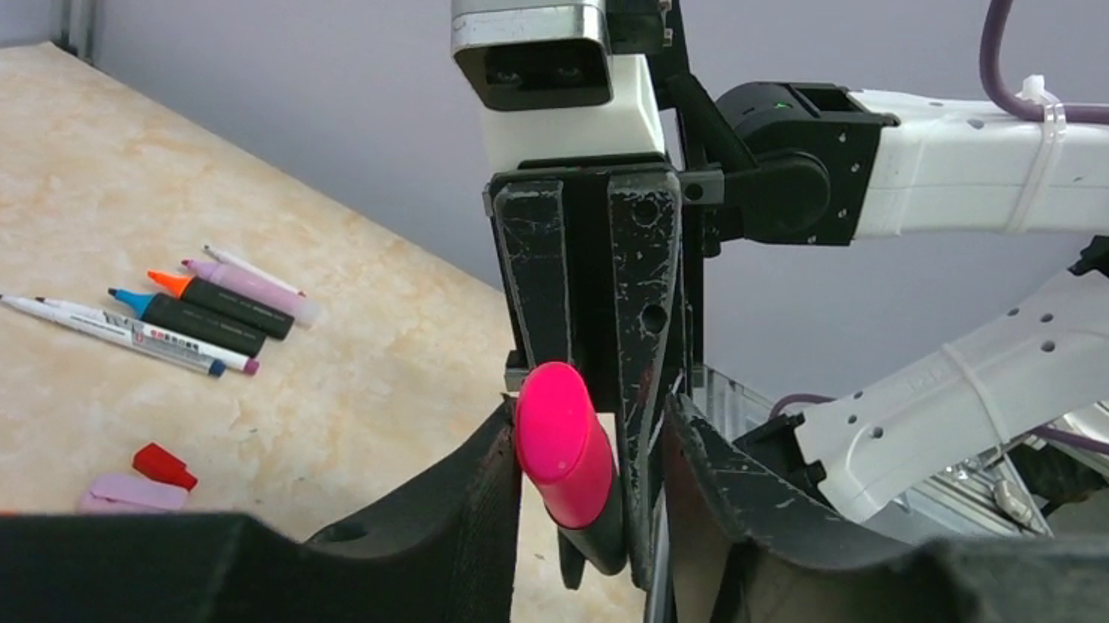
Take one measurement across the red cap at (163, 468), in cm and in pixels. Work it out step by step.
Physical size ≈ 3.5 cm
Endpoints: (139, 452), (191, 487)
Size in the image = sqrt((191 - 139)^2 + (487 - 452)^2) = 63 px
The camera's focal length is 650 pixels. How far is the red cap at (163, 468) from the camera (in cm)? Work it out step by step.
Distance from the camera = focal length * physical size / size in the image = 650 * 3.5 / 63 = 36.1 cm
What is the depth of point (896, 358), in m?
0.724
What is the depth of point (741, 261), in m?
0.702
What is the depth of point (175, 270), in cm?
48.4
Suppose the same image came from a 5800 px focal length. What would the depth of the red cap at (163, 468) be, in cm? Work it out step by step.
Distance from the camera = focal length * physical size / size in the image = 5800 * 3.5 / 63 = 322.2 cm
